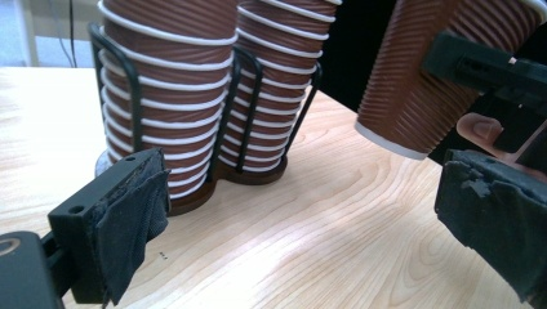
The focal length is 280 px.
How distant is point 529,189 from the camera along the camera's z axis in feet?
0.209

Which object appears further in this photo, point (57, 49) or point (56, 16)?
point (57, 49)

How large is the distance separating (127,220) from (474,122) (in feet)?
0.798

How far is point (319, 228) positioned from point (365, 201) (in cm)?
9.3

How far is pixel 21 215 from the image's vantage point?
19.4 centimetres

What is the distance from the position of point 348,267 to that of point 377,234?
65mm

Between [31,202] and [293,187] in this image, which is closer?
[31,202]

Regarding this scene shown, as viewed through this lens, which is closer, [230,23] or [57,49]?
[230,23]

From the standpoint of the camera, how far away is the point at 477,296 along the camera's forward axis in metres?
0.259

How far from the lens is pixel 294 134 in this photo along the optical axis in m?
0.313

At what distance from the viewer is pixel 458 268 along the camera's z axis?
0.284 metres

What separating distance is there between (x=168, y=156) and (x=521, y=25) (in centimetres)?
23.3

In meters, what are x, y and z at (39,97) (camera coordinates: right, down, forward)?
(-0.263, -0.064, 0.313)

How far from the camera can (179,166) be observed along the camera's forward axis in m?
0.214

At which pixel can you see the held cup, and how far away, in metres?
[418, 83], 0.178 metres

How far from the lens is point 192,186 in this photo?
237mm

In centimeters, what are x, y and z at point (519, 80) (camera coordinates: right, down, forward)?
(12.9, -3.8, 14.5)

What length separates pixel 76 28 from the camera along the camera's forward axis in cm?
127.7
